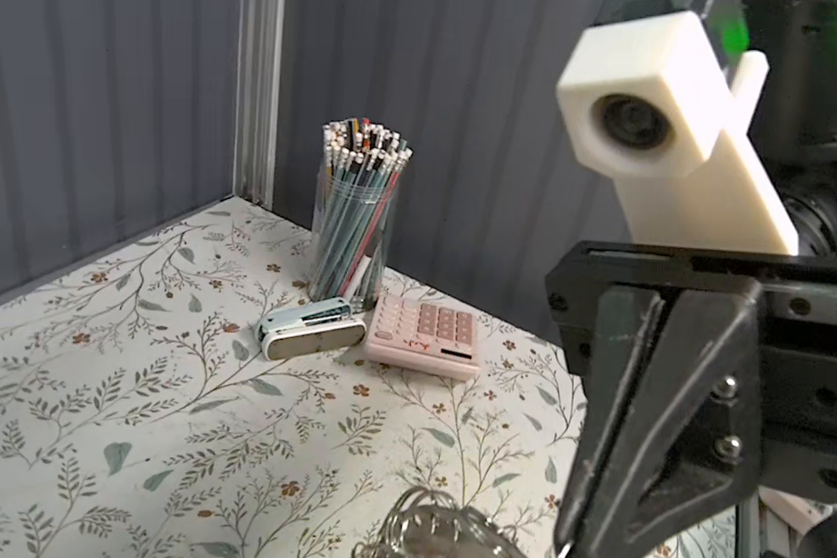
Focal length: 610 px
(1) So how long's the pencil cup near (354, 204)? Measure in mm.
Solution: 128
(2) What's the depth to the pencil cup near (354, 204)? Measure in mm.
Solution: 631
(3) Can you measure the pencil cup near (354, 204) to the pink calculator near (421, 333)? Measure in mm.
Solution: 145
